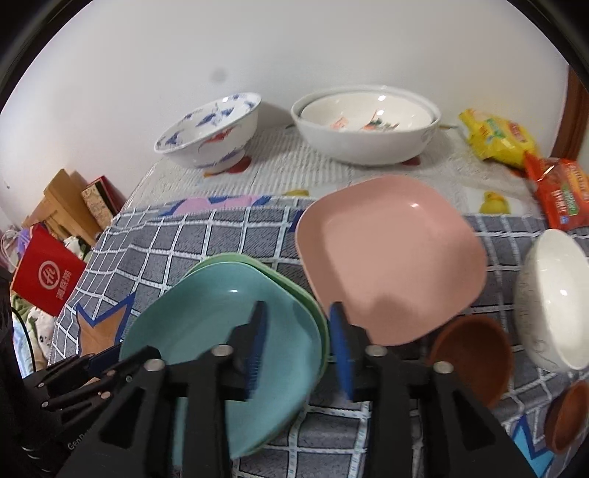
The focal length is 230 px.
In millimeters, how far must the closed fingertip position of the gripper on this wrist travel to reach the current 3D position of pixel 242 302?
54

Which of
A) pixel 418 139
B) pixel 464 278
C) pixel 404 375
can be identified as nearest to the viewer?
pixel 404 375

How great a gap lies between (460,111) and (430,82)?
0.276ft

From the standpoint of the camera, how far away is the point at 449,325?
0.387ft

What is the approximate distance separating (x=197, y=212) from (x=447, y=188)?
293 millimetres

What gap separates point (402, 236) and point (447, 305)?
3.03 inches

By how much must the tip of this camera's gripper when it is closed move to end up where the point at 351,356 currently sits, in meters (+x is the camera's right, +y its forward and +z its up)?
(0.018, -0.055, -0.002)

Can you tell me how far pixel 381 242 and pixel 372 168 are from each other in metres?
0.115

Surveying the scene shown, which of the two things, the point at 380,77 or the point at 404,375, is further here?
the point at 380,77

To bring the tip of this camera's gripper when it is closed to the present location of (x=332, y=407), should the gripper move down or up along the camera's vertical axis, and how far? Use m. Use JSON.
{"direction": "down", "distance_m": 0.069}

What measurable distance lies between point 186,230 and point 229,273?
0.354ft

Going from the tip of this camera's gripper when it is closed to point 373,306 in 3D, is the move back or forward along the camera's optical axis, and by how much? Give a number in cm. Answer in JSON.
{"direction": "forward", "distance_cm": 3.2}

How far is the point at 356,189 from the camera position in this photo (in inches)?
8.00

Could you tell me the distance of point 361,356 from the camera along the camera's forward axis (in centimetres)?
7.4

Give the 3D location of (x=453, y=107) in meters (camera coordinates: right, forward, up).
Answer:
(0.284, 0.282, 0.265)

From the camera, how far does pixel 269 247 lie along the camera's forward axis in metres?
0.212

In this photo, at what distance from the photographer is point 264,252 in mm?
210

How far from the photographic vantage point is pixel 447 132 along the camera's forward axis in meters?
0.294

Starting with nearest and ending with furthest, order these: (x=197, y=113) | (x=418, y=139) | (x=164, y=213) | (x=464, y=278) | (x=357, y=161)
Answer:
(x=464, y=278), (x=418, y=139), (x=357, y=161), (x=164, y=213), (x=197, y=113)

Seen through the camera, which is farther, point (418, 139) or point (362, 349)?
point (418, 139)

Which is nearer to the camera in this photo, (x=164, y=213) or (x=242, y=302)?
(x=242, y=302)

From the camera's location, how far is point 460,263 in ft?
0.499

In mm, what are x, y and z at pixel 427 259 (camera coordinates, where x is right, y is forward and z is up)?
(109, 172, -7)

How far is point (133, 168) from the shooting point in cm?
48.1

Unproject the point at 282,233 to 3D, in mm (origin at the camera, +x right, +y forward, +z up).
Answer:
(-16, 215, 16)

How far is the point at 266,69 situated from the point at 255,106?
12.3 cm

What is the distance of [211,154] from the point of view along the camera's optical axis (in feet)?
0.876
